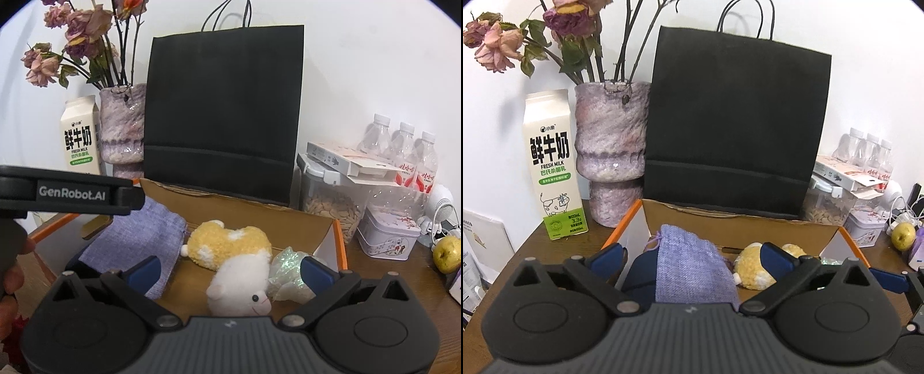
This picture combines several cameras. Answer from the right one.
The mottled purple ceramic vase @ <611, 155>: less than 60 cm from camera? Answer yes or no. yes
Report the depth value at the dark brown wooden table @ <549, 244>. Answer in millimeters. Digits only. 289
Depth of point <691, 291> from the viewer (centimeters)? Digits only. 19.5
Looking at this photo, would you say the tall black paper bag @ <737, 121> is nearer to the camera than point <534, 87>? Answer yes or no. yes
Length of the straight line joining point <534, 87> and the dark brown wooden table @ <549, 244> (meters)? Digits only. 0.351
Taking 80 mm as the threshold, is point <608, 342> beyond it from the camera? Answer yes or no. no
